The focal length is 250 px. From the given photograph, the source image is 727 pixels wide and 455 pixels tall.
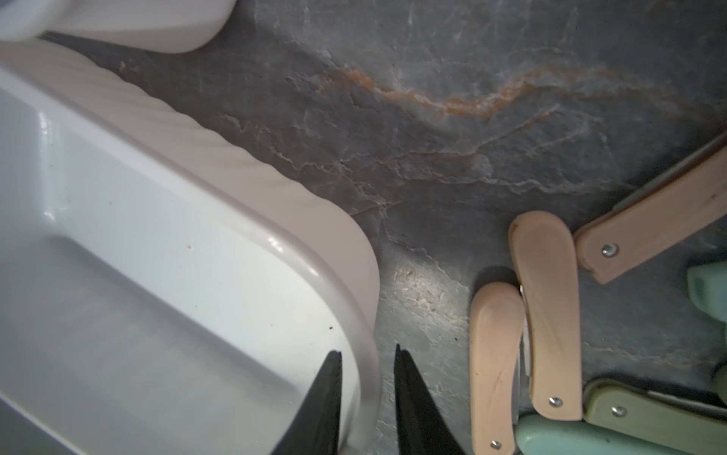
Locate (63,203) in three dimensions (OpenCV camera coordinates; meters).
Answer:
(-0.203, -0.012, 0.172)

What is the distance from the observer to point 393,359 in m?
0.14

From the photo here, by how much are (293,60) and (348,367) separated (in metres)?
0.13

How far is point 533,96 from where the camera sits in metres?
0.10

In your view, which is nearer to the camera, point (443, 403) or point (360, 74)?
point (360, 74)

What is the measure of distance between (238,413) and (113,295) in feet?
0.38

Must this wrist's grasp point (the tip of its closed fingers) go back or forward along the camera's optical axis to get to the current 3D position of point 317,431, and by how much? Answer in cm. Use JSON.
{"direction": "back", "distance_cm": 3.3}

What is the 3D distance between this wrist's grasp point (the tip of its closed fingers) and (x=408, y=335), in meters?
0.05

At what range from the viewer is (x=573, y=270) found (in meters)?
0.10

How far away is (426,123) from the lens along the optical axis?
4.26 inches

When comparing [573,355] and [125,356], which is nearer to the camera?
[573,355]

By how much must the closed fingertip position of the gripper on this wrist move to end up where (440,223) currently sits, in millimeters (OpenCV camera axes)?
(35, -50, 23)

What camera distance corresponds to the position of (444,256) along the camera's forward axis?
12.2 cm

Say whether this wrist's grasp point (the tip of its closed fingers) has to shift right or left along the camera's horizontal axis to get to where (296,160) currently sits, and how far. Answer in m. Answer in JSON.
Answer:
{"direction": "left", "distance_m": 0.034}

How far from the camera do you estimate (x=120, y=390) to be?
15.2 cm

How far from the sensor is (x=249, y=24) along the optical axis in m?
0.11

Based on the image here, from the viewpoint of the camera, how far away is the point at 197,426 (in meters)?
0.15

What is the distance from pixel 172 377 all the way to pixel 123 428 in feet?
0.09

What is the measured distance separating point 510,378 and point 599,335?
0.144 feet

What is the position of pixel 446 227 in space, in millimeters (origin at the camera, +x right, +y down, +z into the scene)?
(38, 2, 118)

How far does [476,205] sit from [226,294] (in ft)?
0.50

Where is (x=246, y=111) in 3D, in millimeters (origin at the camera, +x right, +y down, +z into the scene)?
(-58, -50, 124)

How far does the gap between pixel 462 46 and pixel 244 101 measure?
0.10 metres

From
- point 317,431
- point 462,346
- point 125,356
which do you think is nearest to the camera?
point 317,431

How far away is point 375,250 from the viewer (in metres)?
0.13

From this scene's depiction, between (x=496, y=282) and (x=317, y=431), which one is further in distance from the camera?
(x=496, y=282)

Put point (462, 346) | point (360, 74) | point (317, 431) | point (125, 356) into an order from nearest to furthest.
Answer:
point (317, 431) → point (360, 74) → point (462, 346) → point (125, 356)
